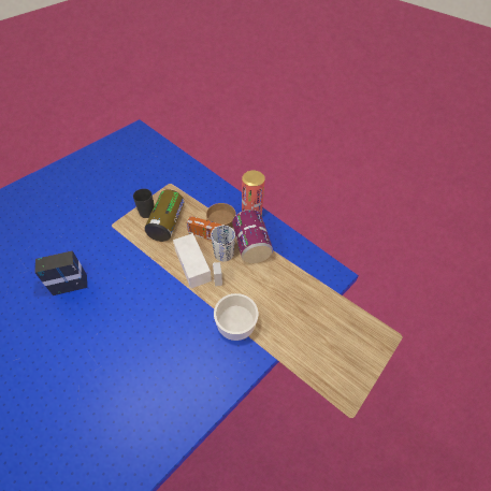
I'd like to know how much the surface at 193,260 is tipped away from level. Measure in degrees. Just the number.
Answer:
0
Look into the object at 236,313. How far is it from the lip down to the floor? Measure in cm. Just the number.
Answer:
3.8
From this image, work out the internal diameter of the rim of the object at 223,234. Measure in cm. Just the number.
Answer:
5.2
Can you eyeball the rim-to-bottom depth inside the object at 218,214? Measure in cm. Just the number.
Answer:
2.2
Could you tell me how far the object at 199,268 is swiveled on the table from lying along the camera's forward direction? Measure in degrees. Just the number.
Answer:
26
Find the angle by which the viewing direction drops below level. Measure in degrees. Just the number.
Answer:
53
